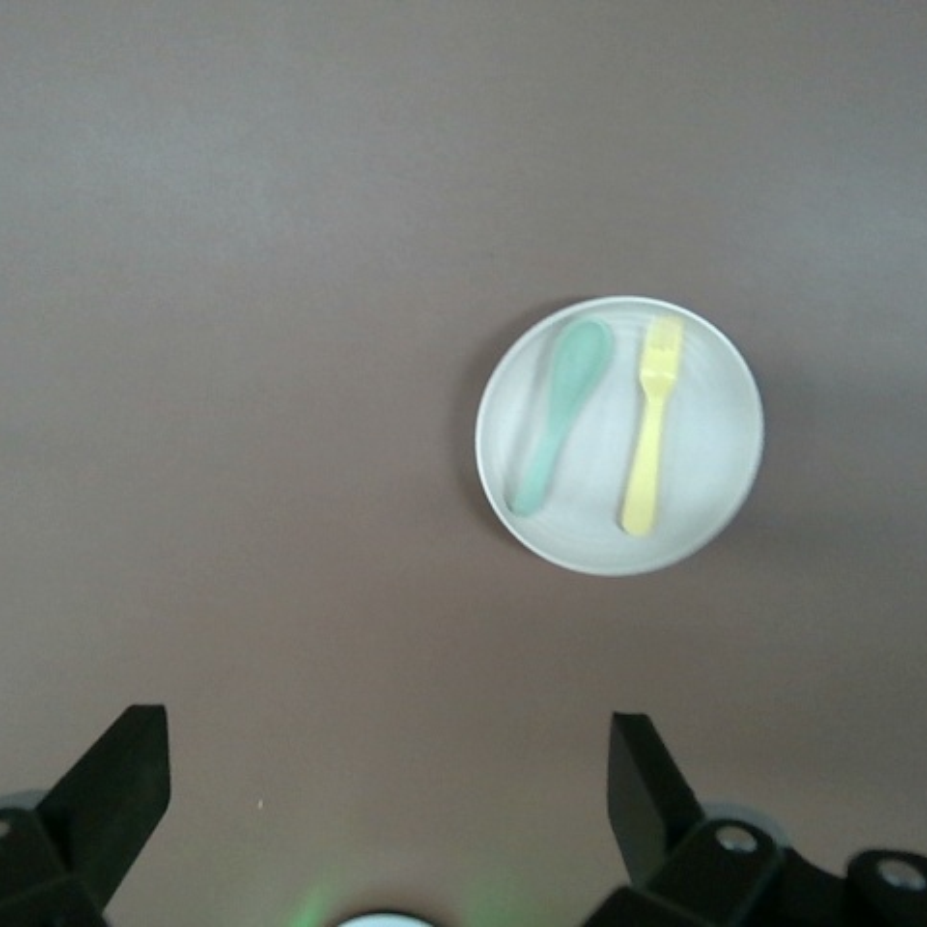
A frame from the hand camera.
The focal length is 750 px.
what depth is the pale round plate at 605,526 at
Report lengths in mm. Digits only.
564
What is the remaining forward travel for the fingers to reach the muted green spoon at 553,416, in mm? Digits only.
385
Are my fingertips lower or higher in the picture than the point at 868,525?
lower
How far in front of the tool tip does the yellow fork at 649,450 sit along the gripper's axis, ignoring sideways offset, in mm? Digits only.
384
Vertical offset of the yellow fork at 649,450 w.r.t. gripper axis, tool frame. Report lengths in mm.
up by 44
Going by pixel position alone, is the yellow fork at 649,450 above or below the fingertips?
above
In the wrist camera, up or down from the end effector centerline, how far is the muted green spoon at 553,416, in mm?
up by 69
